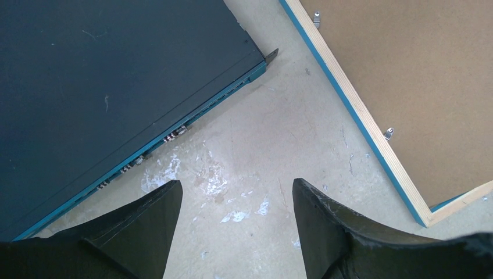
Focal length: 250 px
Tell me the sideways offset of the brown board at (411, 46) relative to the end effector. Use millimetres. right: 220
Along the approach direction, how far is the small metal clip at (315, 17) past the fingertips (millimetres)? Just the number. 253
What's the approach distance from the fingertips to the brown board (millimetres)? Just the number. 229
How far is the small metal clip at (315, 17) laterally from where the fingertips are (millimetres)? right: 93
